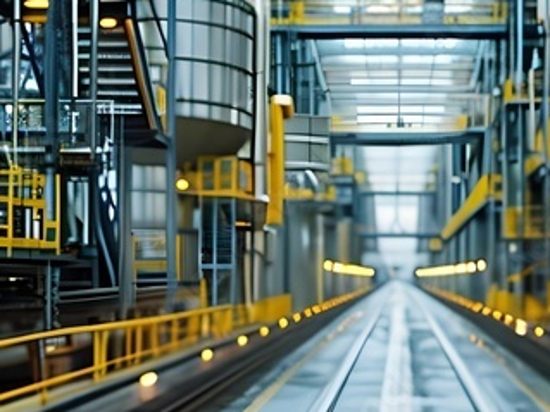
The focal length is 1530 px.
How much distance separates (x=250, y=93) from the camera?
40.0 m

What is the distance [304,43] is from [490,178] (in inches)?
382

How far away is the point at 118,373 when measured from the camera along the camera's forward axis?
2104cm

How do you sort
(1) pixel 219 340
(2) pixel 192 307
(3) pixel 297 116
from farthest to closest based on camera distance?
(3) pixel 297 116, (2) pixel 192 307, (1) pixel 219 340

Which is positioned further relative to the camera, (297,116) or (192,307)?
(297,116)

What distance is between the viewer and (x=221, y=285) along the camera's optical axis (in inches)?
1869

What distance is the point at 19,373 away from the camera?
908 inches

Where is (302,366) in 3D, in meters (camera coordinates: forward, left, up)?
(29.98, -0.55, -3.11)

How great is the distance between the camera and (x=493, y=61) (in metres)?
64.9

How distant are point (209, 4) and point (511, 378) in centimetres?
1568

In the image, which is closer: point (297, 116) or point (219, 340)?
point (219, 340)

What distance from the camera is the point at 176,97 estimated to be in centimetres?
3449

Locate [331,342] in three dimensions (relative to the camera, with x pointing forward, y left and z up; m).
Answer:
(40.58, -1.51, -3.58)

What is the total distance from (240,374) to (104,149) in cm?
485

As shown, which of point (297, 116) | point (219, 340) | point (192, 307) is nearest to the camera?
point (219, 340)

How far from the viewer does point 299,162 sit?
53.5 metres

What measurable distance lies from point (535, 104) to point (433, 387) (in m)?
25.1

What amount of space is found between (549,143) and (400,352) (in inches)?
385

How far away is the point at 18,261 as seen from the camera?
852 inches

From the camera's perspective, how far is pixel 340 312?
68.1 meters

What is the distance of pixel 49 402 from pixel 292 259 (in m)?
48.1

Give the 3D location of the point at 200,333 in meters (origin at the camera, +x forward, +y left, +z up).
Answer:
(31.22, 1.47, -2.56)
